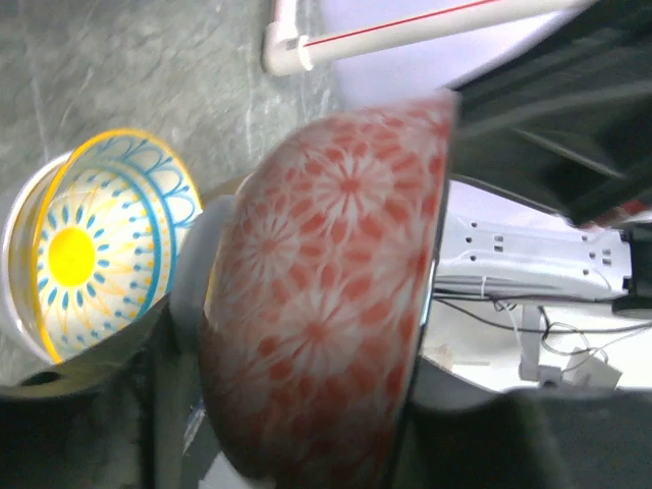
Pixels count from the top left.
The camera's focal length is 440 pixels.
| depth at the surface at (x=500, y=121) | 5.3 in. |
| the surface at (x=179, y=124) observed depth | 13.1 in. |
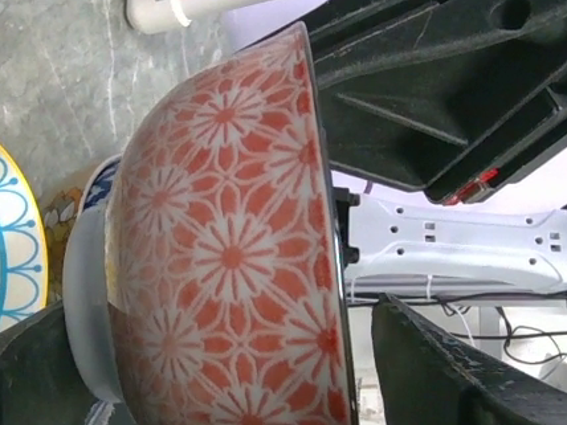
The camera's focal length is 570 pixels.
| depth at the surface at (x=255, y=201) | 3.9 in. |
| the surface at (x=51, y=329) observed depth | 4.3 in. |
